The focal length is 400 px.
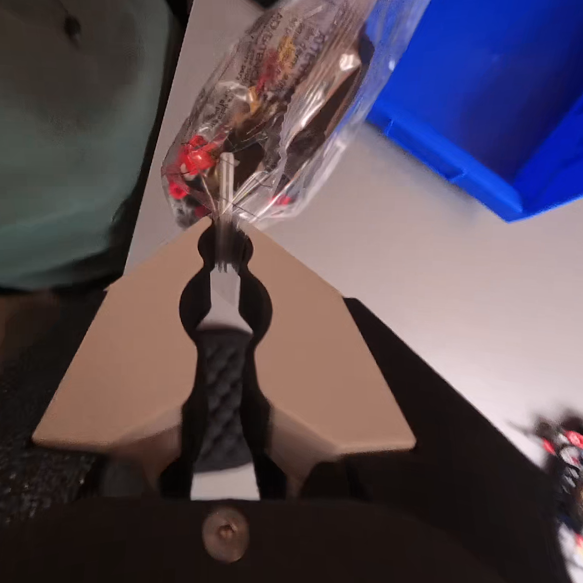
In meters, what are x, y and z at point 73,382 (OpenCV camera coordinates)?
(-0.041, 0.017, 0.069)

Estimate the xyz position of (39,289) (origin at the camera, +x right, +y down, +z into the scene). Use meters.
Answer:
(-0.292, -0.002, 0.413)

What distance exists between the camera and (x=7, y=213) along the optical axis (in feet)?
0.906

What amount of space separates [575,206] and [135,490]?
487 mm

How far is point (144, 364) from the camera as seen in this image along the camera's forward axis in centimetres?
7.5

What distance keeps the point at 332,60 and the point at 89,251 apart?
34.1cm

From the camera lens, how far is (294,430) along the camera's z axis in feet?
0.233

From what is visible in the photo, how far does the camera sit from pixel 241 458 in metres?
0.363

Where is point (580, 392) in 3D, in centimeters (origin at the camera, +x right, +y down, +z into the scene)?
(25.5, 8.9, 42.7)

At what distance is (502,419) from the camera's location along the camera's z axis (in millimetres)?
416

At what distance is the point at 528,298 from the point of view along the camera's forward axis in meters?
0.423

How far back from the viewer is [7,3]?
22.7cm

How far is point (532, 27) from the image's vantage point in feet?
1.414

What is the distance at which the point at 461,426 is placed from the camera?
74 mm
